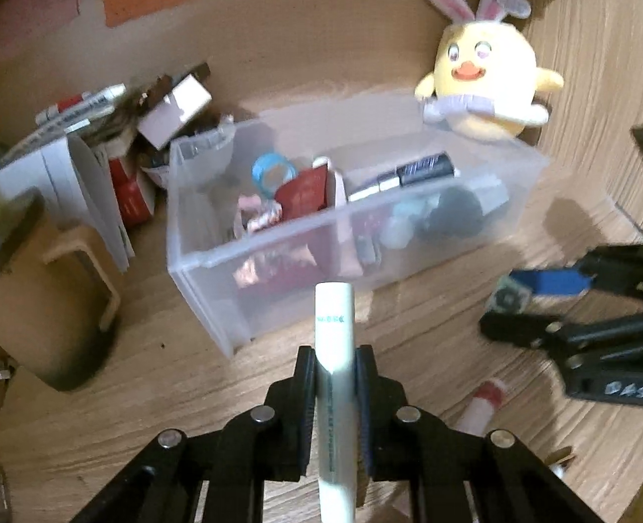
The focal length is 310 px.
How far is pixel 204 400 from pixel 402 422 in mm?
127

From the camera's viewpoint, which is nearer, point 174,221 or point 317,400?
point 317,400

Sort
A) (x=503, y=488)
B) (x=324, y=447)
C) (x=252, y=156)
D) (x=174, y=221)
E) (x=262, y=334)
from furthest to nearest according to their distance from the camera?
(x=252, y=156)
(x=262, y=334)
(x=174, y=221)
(x=324, y=447)
(x=503, y=488)

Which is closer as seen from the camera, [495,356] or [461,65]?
[495,356]

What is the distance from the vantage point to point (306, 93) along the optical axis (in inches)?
13.95

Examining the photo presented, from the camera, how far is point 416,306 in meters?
0.189

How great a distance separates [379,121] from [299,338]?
8.91 inches

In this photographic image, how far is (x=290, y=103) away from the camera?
35.5 cm

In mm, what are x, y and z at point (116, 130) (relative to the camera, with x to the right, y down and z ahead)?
(-174, -114, 202)

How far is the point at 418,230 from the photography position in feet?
0.569

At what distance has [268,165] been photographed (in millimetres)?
256

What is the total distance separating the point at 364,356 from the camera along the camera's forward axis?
109 millimetres

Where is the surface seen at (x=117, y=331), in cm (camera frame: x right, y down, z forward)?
(-15.3, 4.9, 18.9)

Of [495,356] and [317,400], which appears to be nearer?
[317,400]

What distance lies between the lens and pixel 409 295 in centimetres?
19.6

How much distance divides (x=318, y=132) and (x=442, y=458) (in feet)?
0.887

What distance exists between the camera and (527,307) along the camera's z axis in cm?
17.9

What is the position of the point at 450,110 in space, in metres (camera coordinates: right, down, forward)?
(0.154, -0.188, 0.321)

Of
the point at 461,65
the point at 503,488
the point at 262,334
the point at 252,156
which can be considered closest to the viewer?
the point at 503,488

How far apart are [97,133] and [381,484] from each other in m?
0.302

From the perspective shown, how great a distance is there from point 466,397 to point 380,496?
7.0 centimetres

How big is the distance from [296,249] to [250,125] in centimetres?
15.4

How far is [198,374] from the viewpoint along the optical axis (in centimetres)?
16.5
